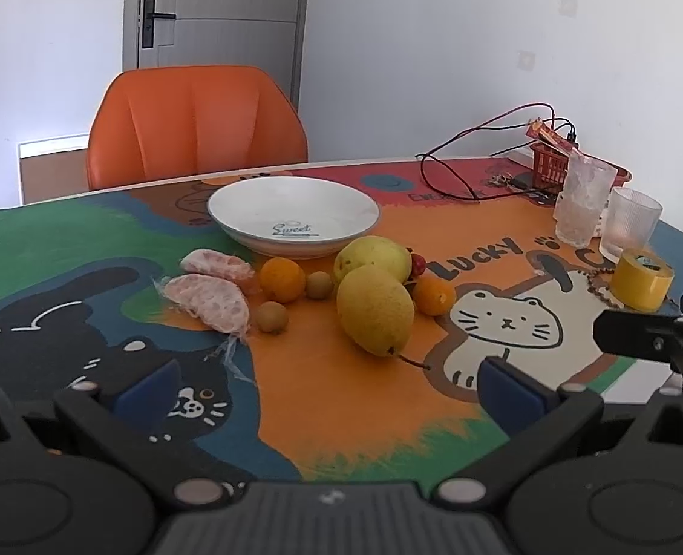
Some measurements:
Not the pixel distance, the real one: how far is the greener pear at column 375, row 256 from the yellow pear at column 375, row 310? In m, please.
approx. 0.073 meters
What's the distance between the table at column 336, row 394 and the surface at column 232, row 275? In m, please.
approx. 0.148 meters
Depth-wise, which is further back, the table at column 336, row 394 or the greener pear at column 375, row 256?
the greener pear
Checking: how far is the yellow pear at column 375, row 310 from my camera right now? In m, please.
approx. 0.344 meters
